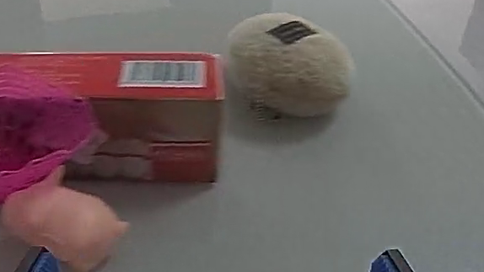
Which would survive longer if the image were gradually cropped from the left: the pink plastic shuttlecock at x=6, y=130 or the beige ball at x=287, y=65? The beige ball
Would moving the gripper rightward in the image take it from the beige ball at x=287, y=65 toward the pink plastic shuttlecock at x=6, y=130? No
